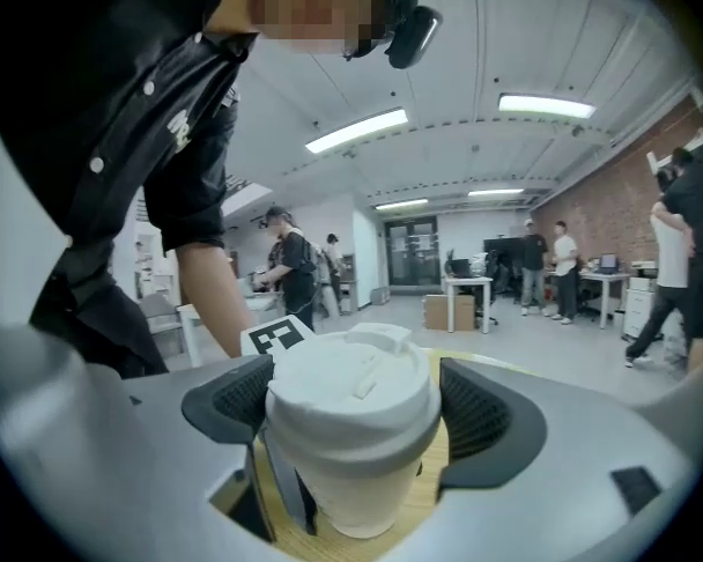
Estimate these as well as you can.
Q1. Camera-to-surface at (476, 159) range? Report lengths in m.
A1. The depth is 2.34 m.

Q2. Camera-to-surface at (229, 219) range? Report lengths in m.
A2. The depth is 4.81 m.

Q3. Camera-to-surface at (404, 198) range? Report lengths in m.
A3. The depth is 4.12 m.

